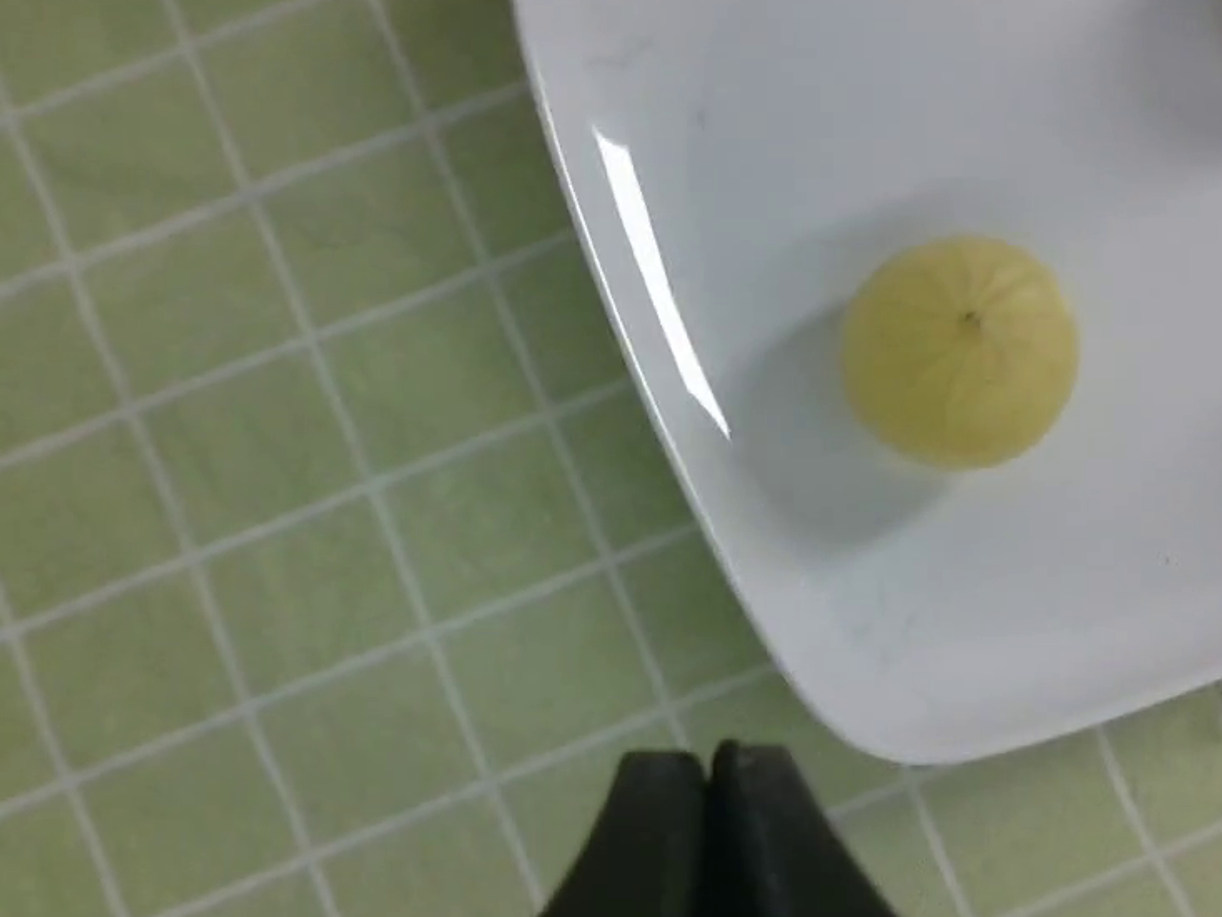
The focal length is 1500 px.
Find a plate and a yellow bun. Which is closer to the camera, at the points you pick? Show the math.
Plate: pixel (889, 47), depth: about 42.0 cm
Yellow bun: pixel (956, 325), depth: about 34.7 cm
Compare the depths: 34.7 < 42.0
Answer: yellow bun
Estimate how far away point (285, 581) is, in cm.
40.6
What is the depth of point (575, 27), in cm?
40.9
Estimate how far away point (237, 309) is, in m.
0.417
